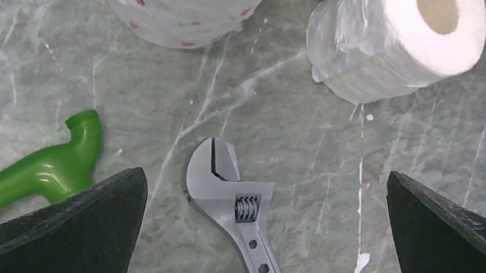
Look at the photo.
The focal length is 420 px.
Query: After going 10 centimetres forward, am I still short of the plain roll at 397,26?
Result: yes
Query: How far ahead along the tool axis is the wrench at 232,200 from the TCP?
Result: Estimated 7.3 centimetres.
Query: Need the left-right offset of the wrench at 232,200 wrt the fingertips.
Result: Probably 3.0 centimetres left.
